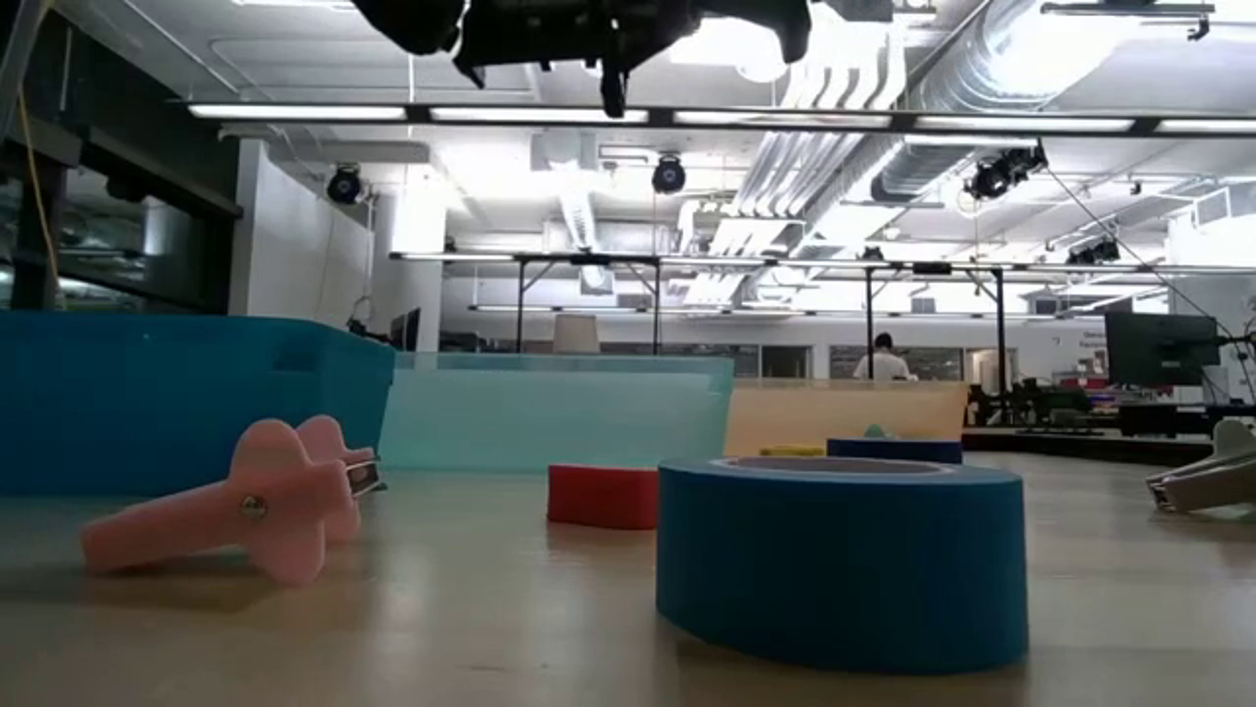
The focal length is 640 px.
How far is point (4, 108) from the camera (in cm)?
41.4
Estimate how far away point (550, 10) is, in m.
0.559
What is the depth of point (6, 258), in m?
0.422
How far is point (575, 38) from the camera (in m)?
0.566
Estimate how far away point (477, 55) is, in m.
0.587
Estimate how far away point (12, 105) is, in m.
0.423
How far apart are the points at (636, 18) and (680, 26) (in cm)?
4.6
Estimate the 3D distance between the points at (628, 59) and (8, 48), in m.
0.436
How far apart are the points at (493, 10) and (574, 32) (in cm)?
7.5
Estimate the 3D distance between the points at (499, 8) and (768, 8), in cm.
23.3
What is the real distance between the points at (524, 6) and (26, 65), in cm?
35.8
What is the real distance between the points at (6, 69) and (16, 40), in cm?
2.1
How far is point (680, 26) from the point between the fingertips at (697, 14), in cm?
1.8
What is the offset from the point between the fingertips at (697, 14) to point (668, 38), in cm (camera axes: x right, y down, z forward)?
-2.6, 1.9, 0.4
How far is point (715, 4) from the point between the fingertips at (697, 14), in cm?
3.5
